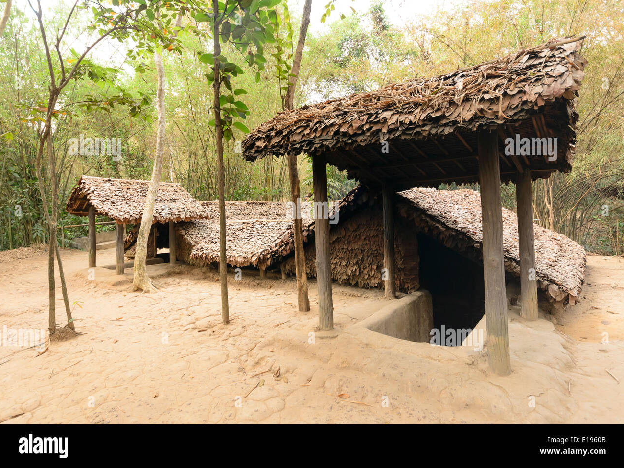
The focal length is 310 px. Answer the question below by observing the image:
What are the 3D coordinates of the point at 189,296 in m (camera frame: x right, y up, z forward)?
(-2.41, -1.23, 6.06)

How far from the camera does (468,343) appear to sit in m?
3.41

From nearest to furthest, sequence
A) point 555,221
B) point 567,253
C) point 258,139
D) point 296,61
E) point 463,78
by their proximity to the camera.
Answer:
point 463,78
point 258,139
point 296,61
point 567,253
point 555,221

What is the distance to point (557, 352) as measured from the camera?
10.1 feet

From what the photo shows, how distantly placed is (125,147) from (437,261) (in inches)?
493

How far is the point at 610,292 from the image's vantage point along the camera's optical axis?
18.7 feet

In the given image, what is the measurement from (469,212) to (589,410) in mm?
4299

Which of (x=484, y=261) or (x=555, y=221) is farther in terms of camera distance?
(x=555, y=221)

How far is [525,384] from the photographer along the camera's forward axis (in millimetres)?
2472

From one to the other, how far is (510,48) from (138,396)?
9563mm

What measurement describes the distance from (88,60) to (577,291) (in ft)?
23.2

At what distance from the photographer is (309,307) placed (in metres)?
4.55

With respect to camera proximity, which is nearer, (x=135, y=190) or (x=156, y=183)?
(x=156, y=183)

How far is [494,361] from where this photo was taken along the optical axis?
8.68ft

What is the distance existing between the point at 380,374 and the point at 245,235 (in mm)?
5432

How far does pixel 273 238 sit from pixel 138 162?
32.2 ft

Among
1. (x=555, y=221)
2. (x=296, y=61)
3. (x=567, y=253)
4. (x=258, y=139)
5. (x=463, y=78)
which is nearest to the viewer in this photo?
(x=463, y=78)

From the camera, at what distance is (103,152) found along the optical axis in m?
11.8

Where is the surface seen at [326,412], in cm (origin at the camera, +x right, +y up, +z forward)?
(11, -137, 237)

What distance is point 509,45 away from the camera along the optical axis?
7201 millimetres

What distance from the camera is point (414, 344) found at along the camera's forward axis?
3213 millimetres

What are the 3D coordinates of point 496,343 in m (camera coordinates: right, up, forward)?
(1.57, -0.94, 2.64)

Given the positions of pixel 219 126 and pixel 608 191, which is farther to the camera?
pixel 608 191
